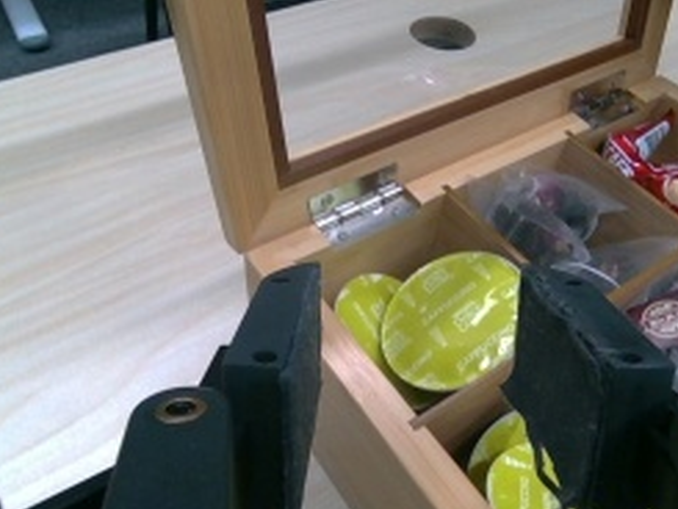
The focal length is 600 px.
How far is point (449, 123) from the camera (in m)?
0.230
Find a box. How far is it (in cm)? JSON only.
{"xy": [325, 150], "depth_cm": 20.8}
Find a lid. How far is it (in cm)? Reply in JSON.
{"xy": [413, 70], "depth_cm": 41.4}
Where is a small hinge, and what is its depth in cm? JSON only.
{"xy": [369, 203], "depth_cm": 21.8}
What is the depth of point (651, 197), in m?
0.234
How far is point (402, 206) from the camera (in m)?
0.220
